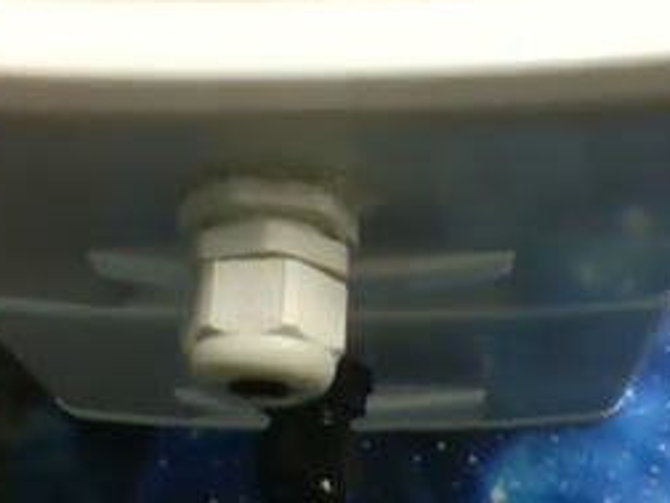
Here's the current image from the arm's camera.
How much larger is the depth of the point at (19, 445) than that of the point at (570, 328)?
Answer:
86 millimetres
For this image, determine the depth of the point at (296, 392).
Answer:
197 millimetres
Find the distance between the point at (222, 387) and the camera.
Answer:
197 millimetres
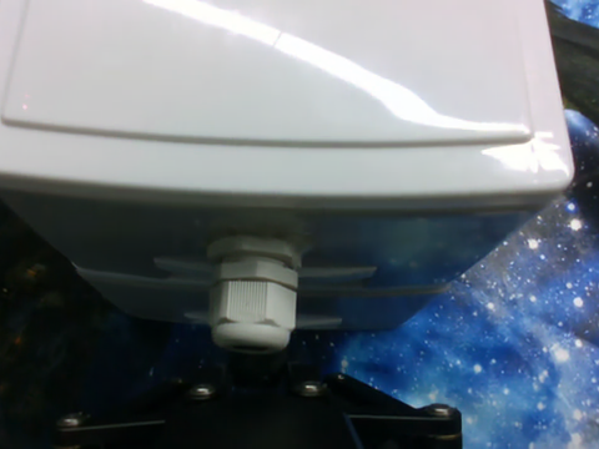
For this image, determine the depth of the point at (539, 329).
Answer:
342 millimetres
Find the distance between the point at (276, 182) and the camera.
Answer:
156 millimetres
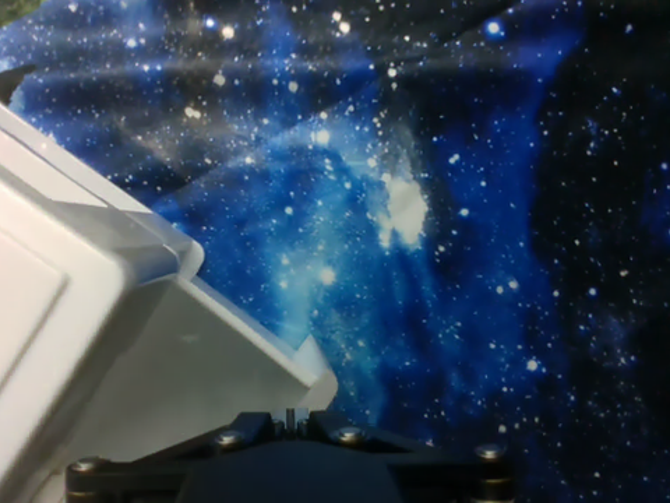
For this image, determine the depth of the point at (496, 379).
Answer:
397 millimetres
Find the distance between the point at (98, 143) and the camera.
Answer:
370 millimetres
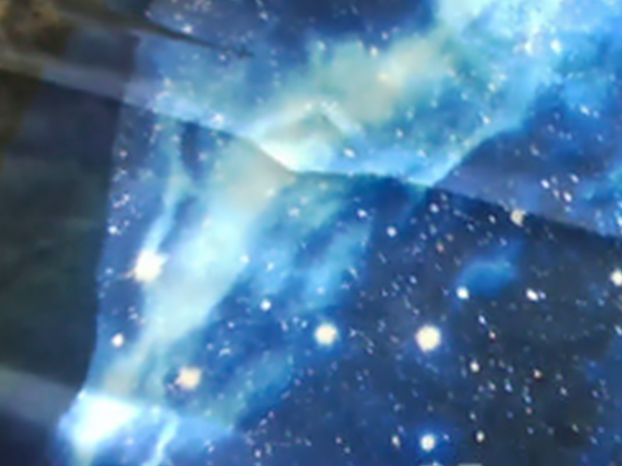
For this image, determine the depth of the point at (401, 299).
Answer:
437 millimetres
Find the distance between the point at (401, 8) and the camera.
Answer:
471 millimetres
